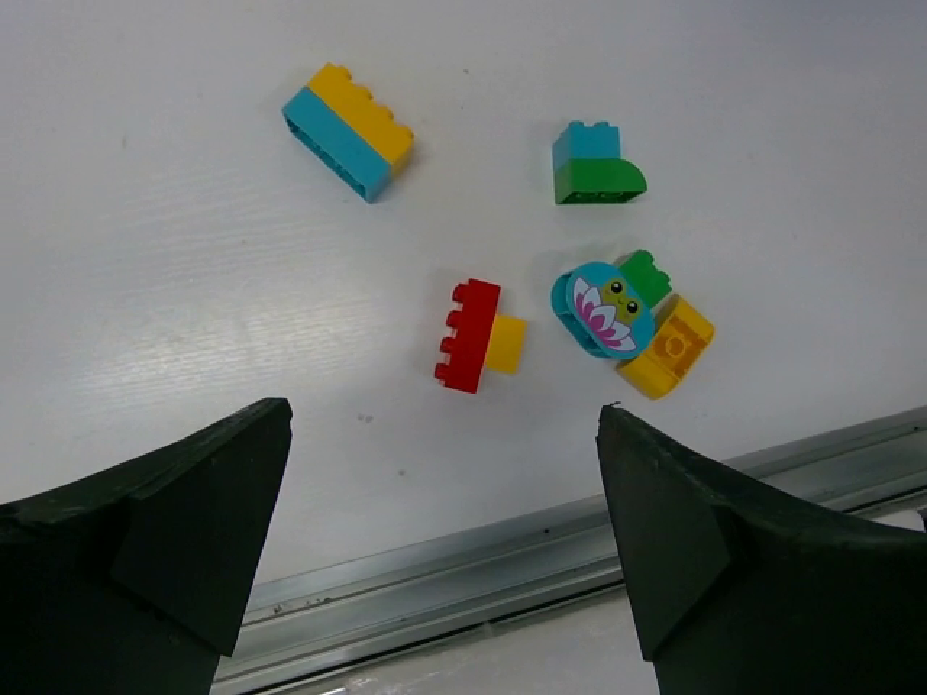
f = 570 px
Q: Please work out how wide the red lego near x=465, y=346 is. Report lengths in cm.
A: about 2.1 centimeters
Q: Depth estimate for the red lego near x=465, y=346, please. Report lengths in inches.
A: about 12.7 inches
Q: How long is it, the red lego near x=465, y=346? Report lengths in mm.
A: about 62 millimeters
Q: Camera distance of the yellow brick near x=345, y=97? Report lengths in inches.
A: about 12.3 inches
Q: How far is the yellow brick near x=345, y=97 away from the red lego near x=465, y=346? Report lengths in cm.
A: about 15.3 centimeters
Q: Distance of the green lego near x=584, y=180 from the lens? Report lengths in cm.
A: about 33.1 centimeters
